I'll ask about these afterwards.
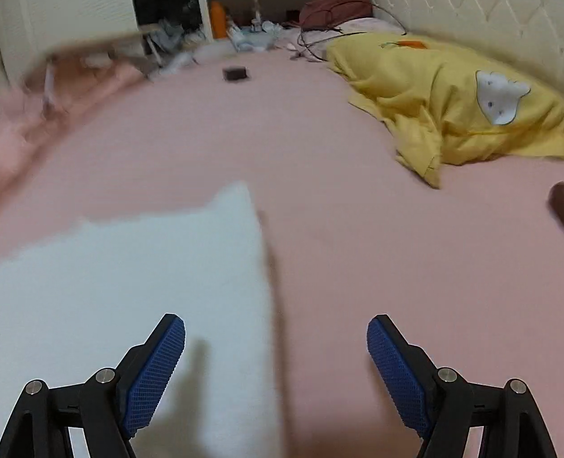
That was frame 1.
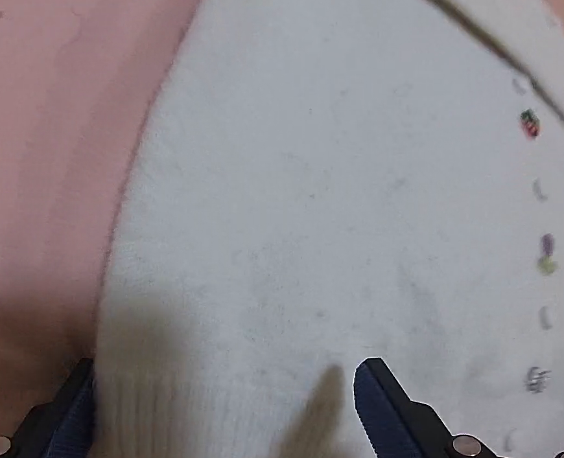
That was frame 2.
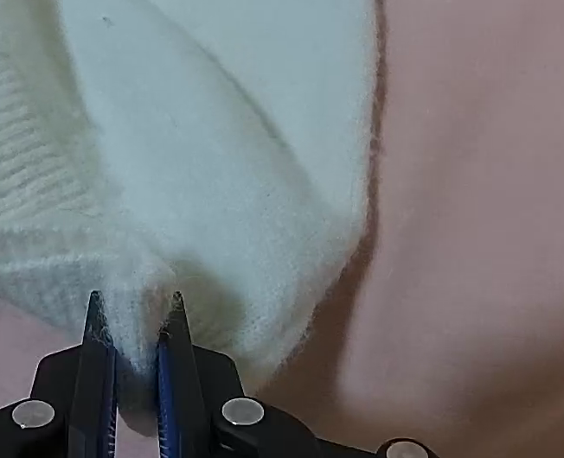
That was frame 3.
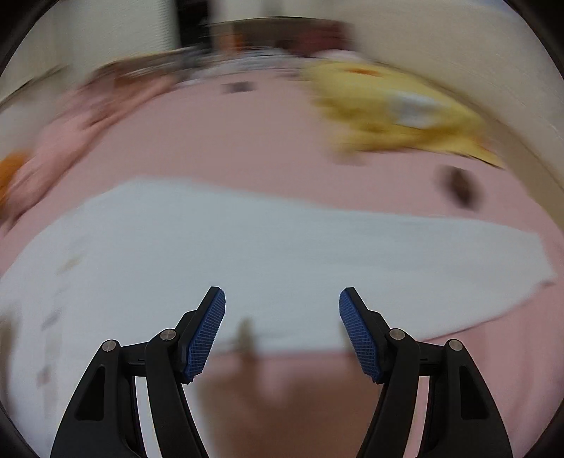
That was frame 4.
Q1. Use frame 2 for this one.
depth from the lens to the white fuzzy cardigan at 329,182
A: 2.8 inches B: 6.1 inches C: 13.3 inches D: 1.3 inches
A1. B

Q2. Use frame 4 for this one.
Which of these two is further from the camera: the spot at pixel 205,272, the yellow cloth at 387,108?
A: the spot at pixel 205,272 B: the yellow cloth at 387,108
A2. B

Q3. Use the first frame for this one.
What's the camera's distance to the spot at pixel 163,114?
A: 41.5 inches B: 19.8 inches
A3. B

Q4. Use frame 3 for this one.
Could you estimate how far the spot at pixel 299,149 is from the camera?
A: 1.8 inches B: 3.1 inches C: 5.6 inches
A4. C

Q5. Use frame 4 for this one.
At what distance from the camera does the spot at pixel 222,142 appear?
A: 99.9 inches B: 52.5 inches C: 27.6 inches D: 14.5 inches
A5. D

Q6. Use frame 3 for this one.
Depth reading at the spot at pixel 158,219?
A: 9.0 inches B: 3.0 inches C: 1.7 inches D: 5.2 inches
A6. D

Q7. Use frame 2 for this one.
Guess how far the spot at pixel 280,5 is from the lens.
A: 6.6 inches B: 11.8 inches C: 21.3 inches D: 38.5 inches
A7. A

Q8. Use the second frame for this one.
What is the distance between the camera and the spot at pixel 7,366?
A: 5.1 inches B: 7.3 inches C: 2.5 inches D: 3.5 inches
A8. D

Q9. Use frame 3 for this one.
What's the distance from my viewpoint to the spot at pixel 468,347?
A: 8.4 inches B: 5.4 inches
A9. B

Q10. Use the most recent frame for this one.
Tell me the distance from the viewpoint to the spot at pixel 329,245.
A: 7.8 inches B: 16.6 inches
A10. A

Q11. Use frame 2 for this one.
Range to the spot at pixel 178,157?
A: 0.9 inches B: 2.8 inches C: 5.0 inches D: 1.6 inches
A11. C

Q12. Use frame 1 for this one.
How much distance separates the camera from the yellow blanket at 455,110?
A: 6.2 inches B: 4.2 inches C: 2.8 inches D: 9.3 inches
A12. D

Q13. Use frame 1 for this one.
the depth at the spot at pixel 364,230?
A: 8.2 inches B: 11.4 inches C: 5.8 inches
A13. A

